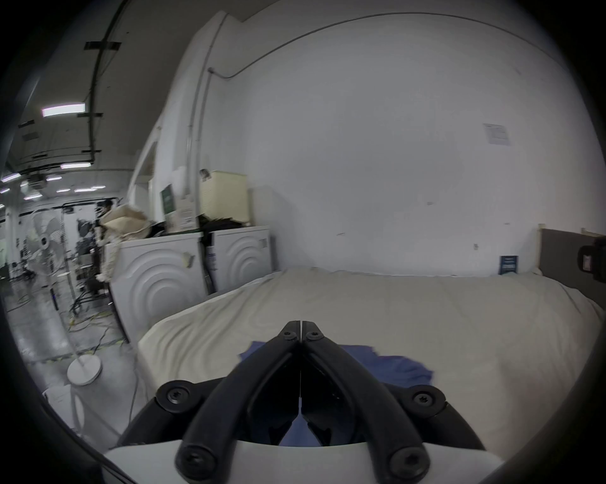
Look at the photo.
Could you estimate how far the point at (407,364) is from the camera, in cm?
32.5 centimetres.
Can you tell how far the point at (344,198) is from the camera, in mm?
1267 millimetres.
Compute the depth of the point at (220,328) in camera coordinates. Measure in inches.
21.6 inches.
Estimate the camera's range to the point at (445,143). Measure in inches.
32.7 inches.
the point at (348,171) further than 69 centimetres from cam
Yes.
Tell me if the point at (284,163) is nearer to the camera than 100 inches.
Yes.
